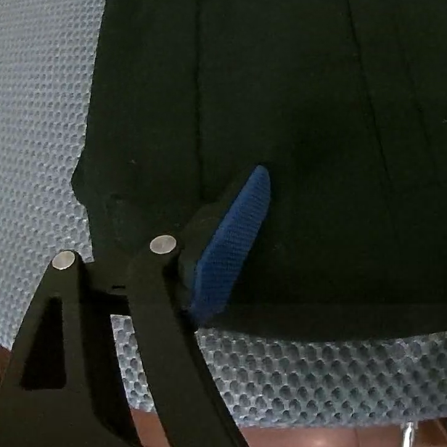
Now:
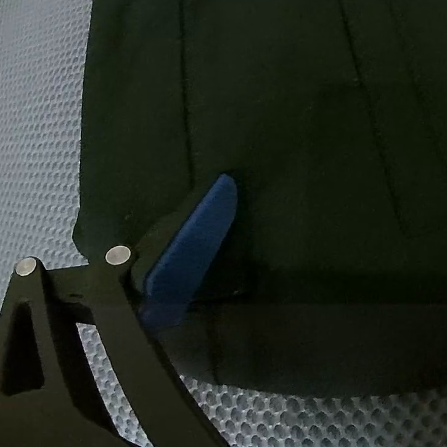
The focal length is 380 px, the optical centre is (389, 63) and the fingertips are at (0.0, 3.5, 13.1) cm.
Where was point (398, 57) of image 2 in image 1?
[391, 39]
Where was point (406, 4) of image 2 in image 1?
out of view
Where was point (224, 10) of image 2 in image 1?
out of view
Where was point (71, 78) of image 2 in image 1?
[84, 26]
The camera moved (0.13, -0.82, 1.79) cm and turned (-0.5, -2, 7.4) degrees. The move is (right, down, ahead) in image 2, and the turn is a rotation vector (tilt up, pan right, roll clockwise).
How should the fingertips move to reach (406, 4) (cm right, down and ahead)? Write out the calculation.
Same point in image 1: out of view, so can't triangulate
Depth: about 14.6 cm
Right of the camera = (x - centre x) * depth / focal length = (406 - 389) * 14.6 / 380 = 0.7 cm
Down from the camera = (y - centre y) * depth / focal length = (4 - 63) * 14.6 / 380 = -2.3 cm
From the fingertips = (right, down, depth) - fingertips = (0.7, -2.3, 14.6) - (0.0, 3.5, 13.1) = (0.7, -5.8, 1.5) cm
Between the fingers? no
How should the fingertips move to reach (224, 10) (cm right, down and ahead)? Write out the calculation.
Same point in image 1: out of view, so can't triangulate
Depth: about 14.8 cm
Right of the camera: about -6.9 cm
Down from the camera: about -2.2 cm
From the fingertips = (right, down, depth) - fingertips = (-6.9, -2.2, 14.8) - (0.0, 3.5, 13.1) = (-6.9, -5.7, 1.7) cm
Between the fingers? no
